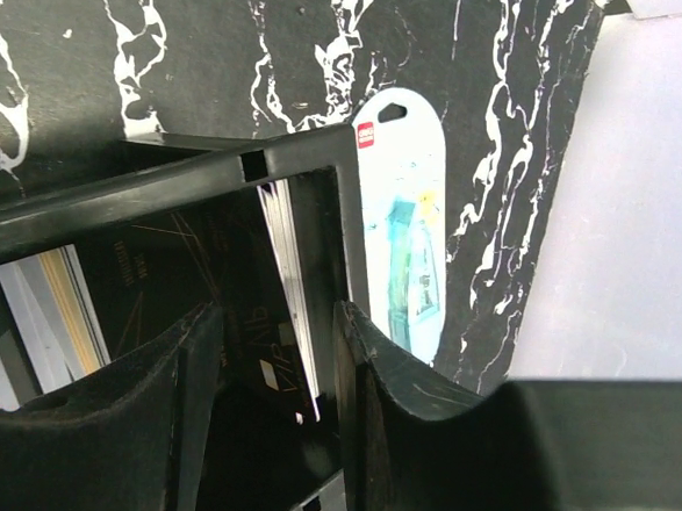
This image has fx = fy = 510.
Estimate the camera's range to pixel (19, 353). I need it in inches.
about 6.3 in
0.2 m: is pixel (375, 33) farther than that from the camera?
yes
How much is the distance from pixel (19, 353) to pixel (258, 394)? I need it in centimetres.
about 8.7 cm
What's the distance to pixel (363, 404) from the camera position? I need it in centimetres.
about 8.7 cm
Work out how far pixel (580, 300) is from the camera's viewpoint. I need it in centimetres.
about 42.2 cm
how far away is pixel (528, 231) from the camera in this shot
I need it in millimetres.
about 383 mm
